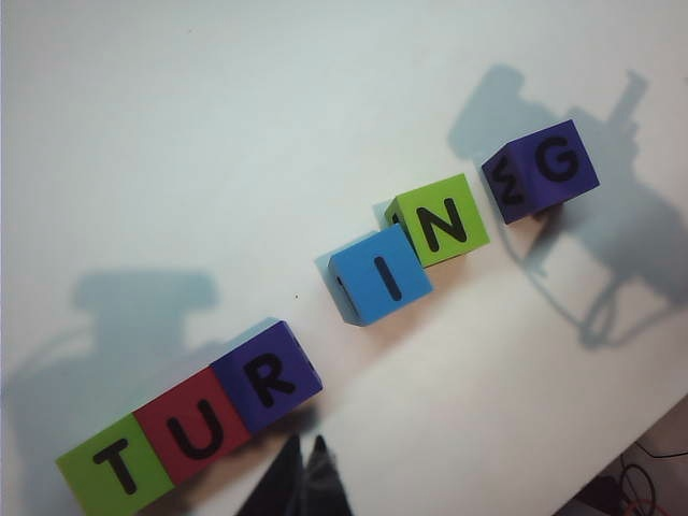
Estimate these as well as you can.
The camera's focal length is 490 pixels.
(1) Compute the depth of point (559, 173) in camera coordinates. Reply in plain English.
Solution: I'd say 0.332 m.
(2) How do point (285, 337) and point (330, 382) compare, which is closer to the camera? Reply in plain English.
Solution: That would be point (285, 337).
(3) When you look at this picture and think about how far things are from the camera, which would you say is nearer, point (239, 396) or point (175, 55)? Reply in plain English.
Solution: Pretty sure it's point (239, 396).
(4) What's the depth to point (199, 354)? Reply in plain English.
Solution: I'd say 0.345 m.
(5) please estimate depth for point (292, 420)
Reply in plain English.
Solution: Its depth is about 0.346 m.
